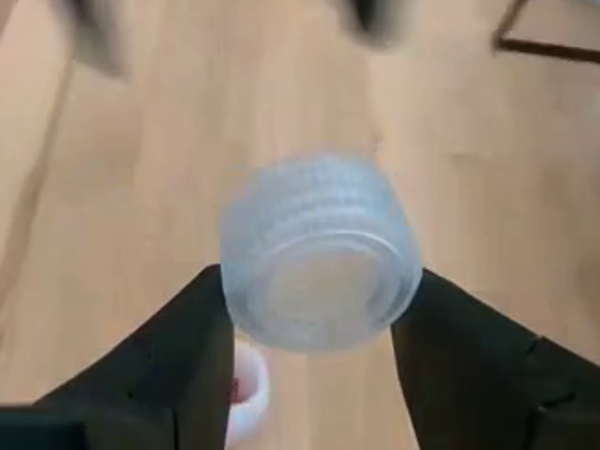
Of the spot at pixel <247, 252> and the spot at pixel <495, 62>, the spot at pixel <247, 252> is higher.
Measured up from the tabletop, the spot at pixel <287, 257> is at 19.2 centimeters.
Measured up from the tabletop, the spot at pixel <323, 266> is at 19.0 centimeters.
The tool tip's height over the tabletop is 16.9 centimeters.
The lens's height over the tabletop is 26.7 centimeters.
